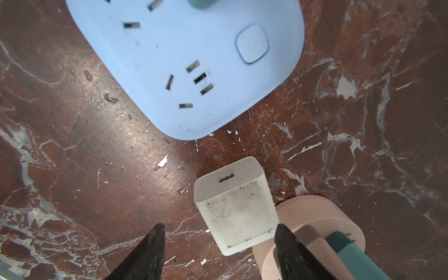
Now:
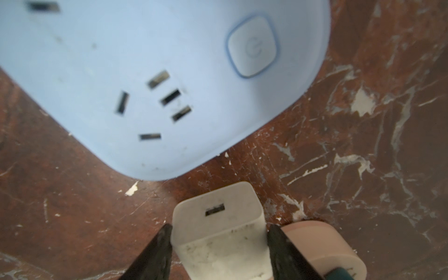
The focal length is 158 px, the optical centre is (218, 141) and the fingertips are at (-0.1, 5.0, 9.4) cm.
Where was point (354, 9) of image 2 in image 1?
[328, 16]
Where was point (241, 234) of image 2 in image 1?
[248, 190]
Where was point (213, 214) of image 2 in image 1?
[225, 180]
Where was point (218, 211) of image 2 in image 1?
[229, 178]
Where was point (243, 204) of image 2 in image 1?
[249, 170]
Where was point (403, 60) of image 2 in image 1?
[375, 52]
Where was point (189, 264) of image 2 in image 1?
[209, 218]
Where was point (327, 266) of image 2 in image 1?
[326, 229]
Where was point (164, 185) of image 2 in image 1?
[187, 158]
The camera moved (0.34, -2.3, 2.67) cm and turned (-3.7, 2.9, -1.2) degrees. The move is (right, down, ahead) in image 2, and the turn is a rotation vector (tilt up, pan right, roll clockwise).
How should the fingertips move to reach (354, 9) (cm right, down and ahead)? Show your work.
Same point in image 1: (328, 16)
Lens distortion: small
Corrected for the turn = (328, 16) rotated by (3.7, -2.9, 1.2) degrees = (325, 6)
Shift in x = 325 − 354 = -29 px
Pixels from centre = 325 − 218 = 107 px
Depth = (focal length × move right − pixels from centre × move ahead) ÷ shift = (158 × 0.34 − 107 × 2.67) ÷ (-29) = (53.72 − 285.69) ÷ (-29) = -231.97 ÷ (-29) = 8.0 cm
Right of the camera ≈ 6.9 cm
Down from the camera ≈ -6.3 cm
From the fingertips = (right, down, depth) − fingertips = (6.9, -6.3, 8.0) − (-0.1, 5.0, 9.4) = (7.0, -11.3, -1.4) cm
Would closing now pinch that exact spot? no
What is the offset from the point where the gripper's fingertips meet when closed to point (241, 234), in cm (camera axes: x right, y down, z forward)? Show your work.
Same point in image 1: (248, 190)
Lens distortion: small
Corrected for the turn = (248, 190) rotated by (3.7, -2.9, 1.2) degrees = (238, 179)
Shift in y = 179 − 234 = -55 px
Pixels from centre = 179 − 141 = 38 px
Depth = (focal length × move down − pixels from centre × move ahead) ÷ shift = (158 × (-2.3) − 38 × 2.67) ÷ (-55) = (-363.4 − 101.46) ÷ (-55) = -464.86 ÷ (-55) = 8.5 cm
Right of the camera ≈ 1.3 cm
Down from the camera ≈ 4.7 cm
From the fingertips = (right, down, depth) − fingertips = (1.3, 4.7, 8.5) − (-0.1, 5.0, 9.4) = (1.4, -0.3, -0.9) cm
Would closing now pinch that exact spot? yes
